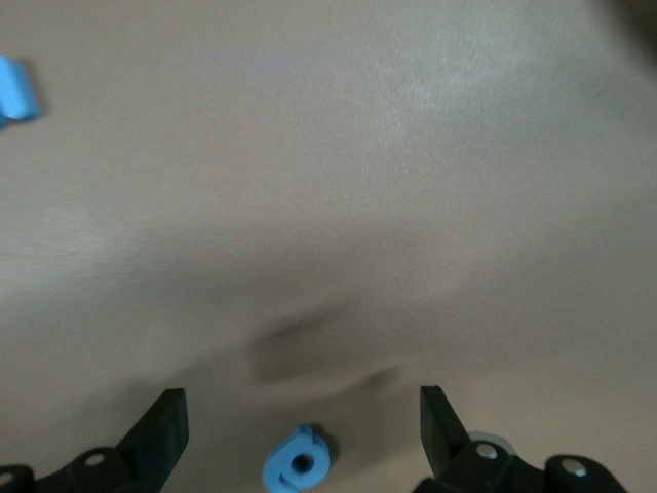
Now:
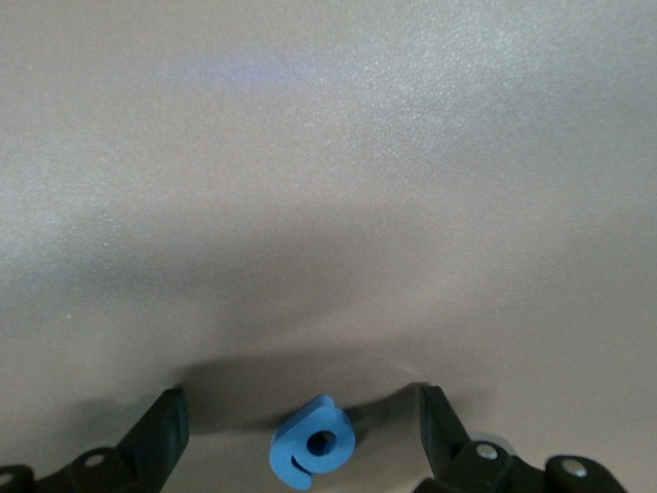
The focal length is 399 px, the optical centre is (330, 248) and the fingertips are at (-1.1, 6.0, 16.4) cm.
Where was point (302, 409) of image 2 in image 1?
[286, 436]
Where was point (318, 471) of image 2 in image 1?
[302, 486]
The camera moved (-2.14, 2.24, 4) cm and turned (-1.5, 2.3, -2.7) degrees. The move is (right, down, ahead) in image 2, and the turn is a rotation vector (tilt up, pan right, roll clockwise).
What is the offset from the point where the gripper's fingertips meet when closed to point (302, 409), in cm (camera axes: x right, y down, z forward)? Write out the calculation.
In image 1: (286, 436)
Lens distortion: small
With the camera's turn undone = (286, 436) rotated by (1.5, -2.3, 2.7) degrees = (262, 422)
Parallax in x = 262 − 302 = -40 px
Pixels from centre = 262 − 330 = -68 px
Depth = (focal length × move right − pixels from centre × move ahead) ÷ parallax = (399 × (-2.14) − (-68) × 4) ÷ (-40) = (-853.86 − (-272)) ÷ (-40) = -581.86 ÷ (-40) = 14.5 cm
Right of the camera = (x − centre x) × depth ÷ focal length = (302 − 330) × 14.5 ÷ 399 = -1.0 cm
Down from the camera = (y − centre y) × depth ÷ focal length = (409 − 248) × 14.5 ÷ 399 = 5.9 cm
Offset = (right, down, depth) − fingertips = (-1.0, 5.9, 14.5) − (-1.1, 6.0, 16.4) = (0.1, -0.1, -1.9) cm
Between the fingers? yes
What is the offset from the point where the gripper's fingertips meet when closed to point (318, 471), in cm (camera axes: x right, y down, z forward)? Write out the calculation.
In image 1: (302, 486)
Lens distortion: small
With the camera's turn undone = (302, 486) rotated by (1.5, -2.3, 2.7) degrees = (276, 471)
Parallax in x = 276 − 318 = -42 px
Pixels from centre = 276 − 330 = -54 px
Depth = (focal length × move right − pixels from centre × move ahead) ÷ parallax = (399 × (-2.14) − (-54) × 4) ÷ (-42) = (-853.86 − (-216)) ÷ (-42) = -637.86 ÷ (-42) = 15.2 cm
Right of the camera = (x − centre x) × depth ÷ focal length = (318 − 330) × 15.2 ÷ 399 = -0.5 cm
Down from the camera = (y − centre y) × depth ÷ focal length = (471 − 248) × 15.2 ÷ 399 = 8.5 cm
Offset = (right, down, depth) − fingertips = (-0.5, 8.5, 15.2) − (-1.1, 6.0, 16.4) = (0.6, 2.5, -1.2) cm
Between the fingers? no
